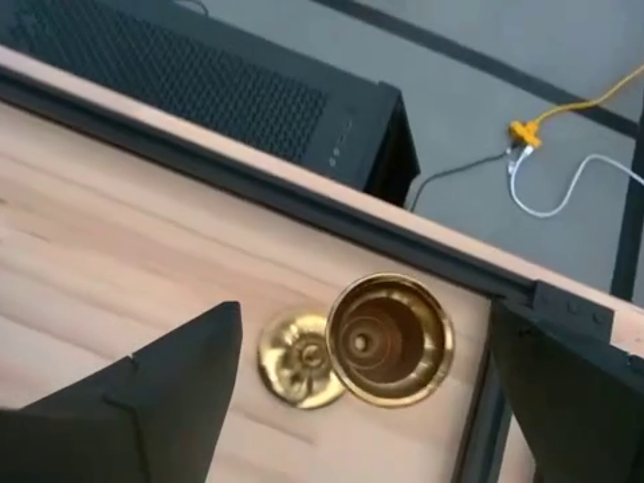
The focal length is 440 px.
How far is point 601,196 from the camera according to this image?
1.36 metres

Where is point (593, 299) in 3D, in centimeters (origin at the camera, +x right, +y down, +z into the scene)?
(20.3, 4.4, 32.1)

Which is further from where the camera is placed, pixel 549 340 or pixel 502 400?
pixel 502 400

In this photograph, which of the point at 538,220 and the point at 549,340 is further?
the point at 538,220

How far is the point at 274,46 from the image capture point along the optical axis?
1.823ft

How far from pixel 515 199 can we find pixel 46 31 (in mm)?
1222

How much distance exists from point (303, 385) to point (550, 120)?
145.9 cm

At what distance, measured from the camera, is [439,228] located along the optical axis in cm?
32.4

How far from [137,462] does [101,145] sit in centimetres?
30.9

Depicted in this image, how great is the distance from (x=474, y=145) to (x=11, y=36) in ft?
3.90

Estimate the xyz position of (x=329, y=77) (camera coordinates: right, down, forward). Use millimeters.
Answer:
(10, -209, 554)

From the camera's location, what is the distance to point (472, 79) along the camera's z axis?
56.14 inches

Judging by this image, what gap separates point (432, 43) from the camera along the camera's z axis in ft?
4.75

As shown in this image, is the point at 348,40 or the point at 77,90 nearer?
the point at 77,90

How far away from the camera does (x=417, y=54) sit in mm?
1426

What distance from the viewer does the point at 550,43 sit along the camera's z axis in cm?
151.9

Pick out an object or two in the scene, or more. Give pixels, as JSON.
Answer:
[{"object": "lone gold holder", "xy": [369, 340]}]

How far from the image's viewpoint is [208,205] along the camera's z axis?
313 mm
